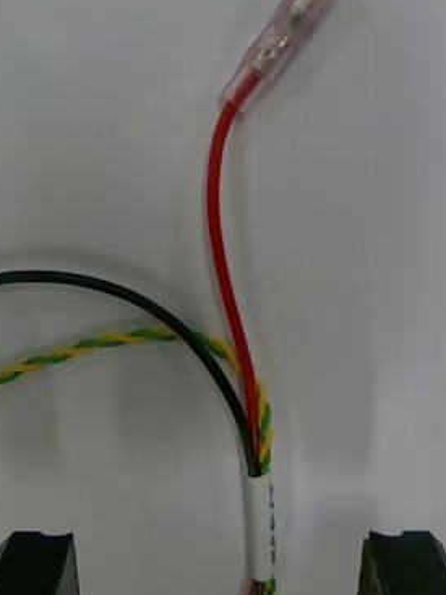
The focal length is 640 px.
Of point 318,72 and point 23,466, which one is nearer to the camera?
point 318,72

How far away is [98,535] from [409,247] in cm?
8.0

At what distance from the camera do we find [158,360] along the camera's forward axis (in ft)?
0.368

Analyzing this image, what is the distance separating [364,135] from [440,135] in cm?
1.2

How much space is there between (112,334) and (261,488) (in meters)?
0.039

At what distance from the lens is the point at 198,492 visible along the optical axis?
0.122 meters

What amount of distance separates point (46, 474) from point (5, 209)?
0.051 m

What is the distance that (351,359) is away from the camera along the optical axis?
112mm

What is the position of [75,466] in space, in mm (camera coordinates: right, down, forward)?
(-27, 31, 121)

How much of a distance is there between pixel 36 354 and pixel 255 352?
3.8 cm

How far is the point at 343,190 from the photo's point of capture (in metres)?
0.101

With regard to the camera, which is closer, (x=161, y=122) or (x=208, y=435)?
(x=161, y=122)

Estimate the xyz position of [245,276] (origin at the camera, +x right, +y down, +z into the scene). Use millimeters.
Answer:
(4, -4, 106)

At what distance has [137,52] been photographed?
0.093 metres

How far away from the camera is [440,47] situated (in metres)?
0.092

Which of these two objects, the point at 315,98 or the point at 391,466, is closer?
the point at 315,98

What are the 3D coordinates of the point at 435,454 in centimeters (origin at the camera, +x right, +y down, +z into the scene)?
(3.9, 2.8, 11.9)

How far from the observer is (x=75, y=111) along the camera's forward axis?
0.096 metres

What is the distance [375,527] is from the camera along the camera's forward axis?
4.94 inches

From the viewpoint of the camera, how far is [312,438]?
118mm
